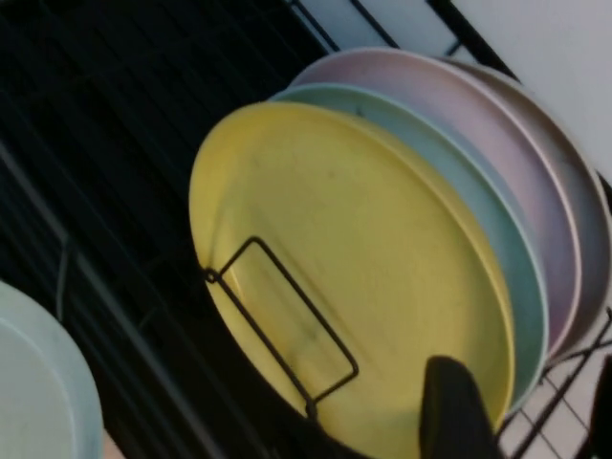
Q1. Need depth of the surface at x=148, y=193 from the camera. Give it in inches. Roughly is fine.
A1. About 16 inches from the camera.

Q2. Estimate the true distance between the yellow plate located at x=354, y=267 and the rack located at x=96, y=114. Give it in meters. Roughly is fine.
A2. About 0.23 meters, straight-line.

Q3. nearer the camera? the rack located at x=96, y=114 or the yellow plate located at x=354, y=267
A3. The yellow plate is the nearer one.

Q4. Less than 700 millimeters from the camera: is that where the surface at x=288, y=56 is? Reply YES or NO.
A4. YES

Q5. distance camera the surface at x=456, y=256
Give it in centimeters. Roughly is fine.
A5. The depth is 25 centimeters.

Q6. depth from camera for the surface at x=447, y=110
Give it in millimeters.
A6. Estimated at 258 millimeters.

